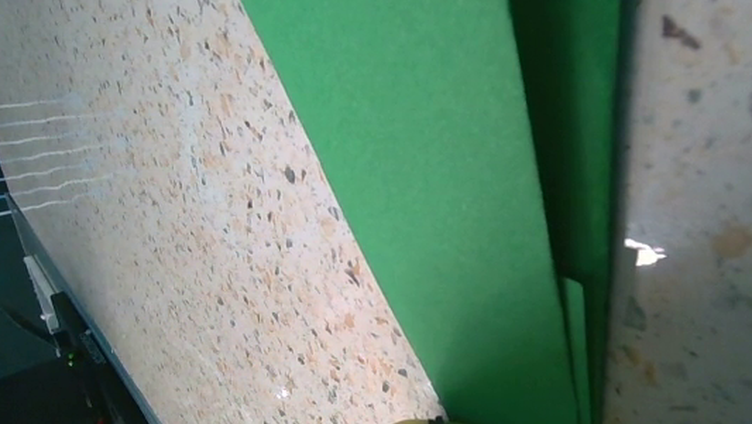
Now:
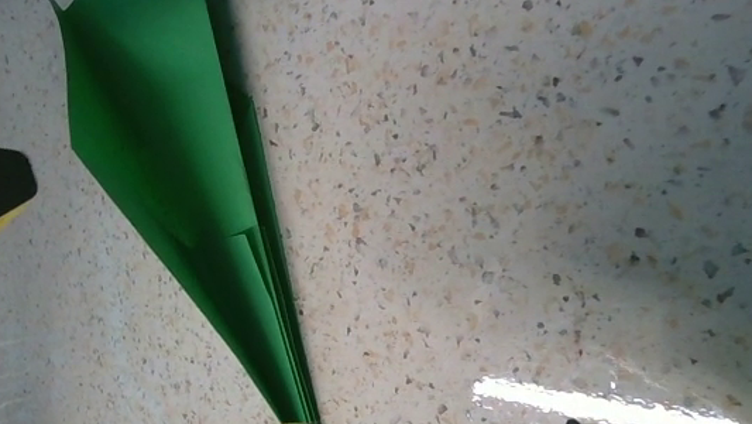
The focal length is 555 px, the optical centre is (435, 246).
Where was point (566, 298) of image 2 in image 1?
out of view
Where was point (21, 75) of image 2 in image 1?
out of view
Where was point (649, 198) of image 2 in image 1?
out of view
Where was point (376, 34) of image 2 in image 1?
out of view
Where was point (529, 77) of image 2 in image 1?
out of view
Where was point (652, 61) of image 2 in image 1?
out of view
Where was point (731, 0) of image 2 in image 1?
out of view
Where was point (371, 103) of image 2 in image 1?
out of view
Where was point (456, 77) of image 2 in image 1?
out of view
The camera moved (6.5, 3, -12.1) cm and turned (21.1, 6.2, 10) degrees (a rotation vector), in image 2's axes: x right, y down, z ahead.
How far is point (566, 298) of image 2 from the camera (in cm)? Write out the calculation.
In image 1: out of view, so can't triangulate
Depth by eye ≈ 12.1 cm
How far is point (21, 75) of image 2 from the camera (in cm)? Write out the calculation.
In image 1: out of view, so can't triangulate
Depth by eye ≈ 30.0 cm
